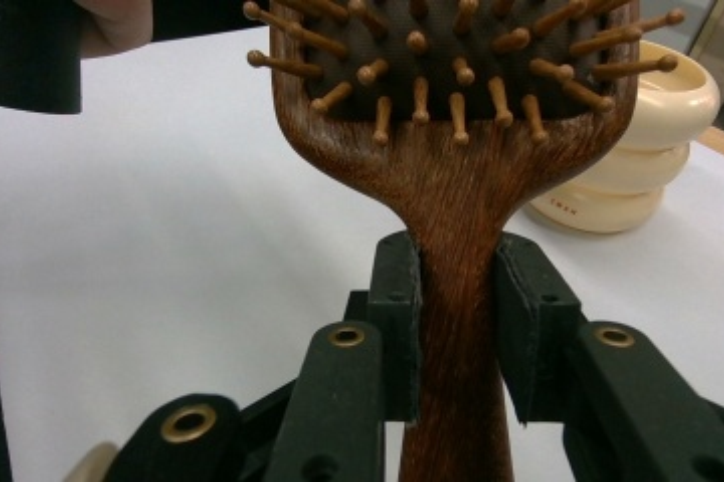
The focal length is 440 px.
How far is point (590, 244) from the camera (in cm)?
28.7
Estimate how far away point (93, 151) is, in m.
0.305
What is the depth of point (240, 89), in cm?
38.8
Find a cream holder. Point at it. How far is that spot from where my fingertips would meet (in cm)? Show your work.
Where the fingertips would meet: at (449, 274), depth: about 11.2 cm
Cream holder: at (606, 199), depth: about 27.1 cm
Forward = object depth - fingertip depth = 27.1 - 11.2 = 15.9 cm
Right of the fingertips: about 11.1 cm
Down from the fingertips: about -3.5 cm
Distance = sqrt(forward^2 + right^2 + down^2) = sqrt(15.9^2 + 11.1^2 + (-3.5)^2) = 19.7 cm
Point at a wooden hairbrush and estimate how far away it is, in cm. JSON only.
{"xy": [453, 103], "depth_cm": 8.8}
